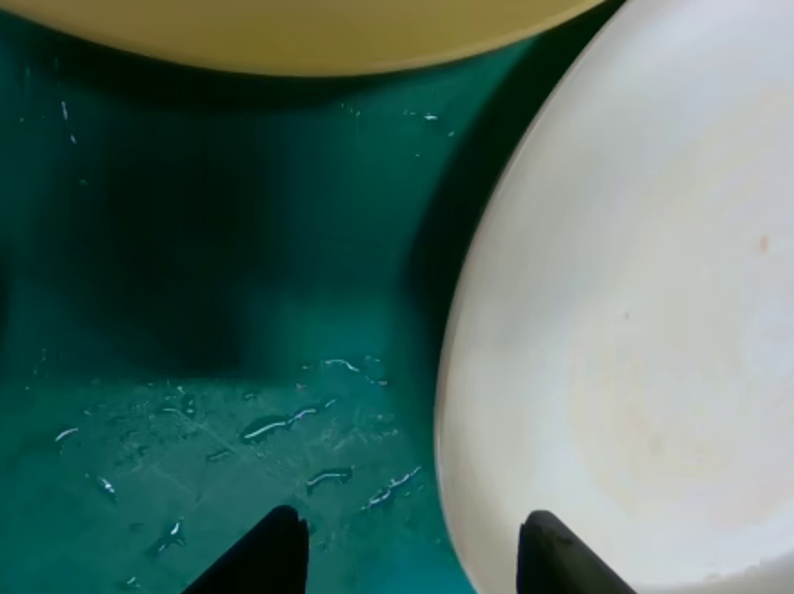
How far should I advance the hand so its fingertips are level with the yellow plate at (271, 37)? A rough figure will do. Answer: The yellow plate at (271, 37) is 3 cm ahead.
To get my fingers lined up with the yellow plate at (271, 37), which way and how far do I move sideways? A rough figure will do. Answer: Maybe 2 cm to the left.
